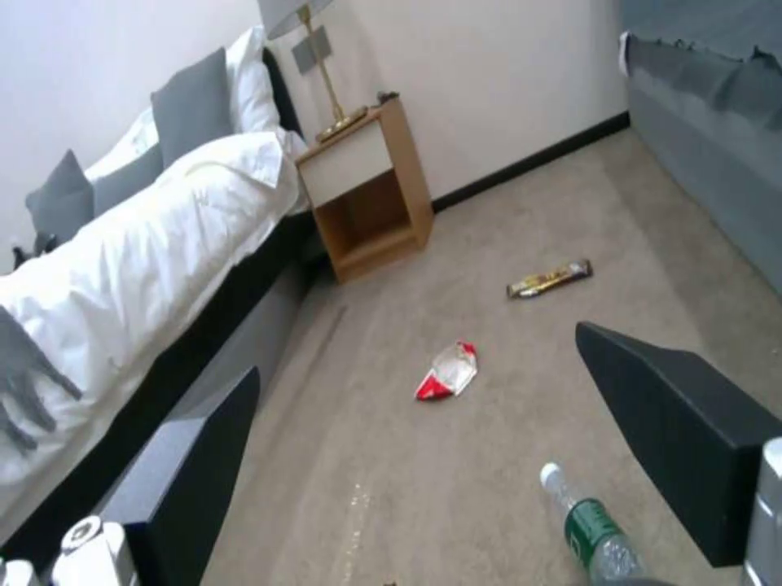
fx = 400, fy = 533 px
Input: Could you tell me whether the nightstand near (371, 237) would fit into a gap 2.8ft wide? Reply YES or NO.
Output: YES
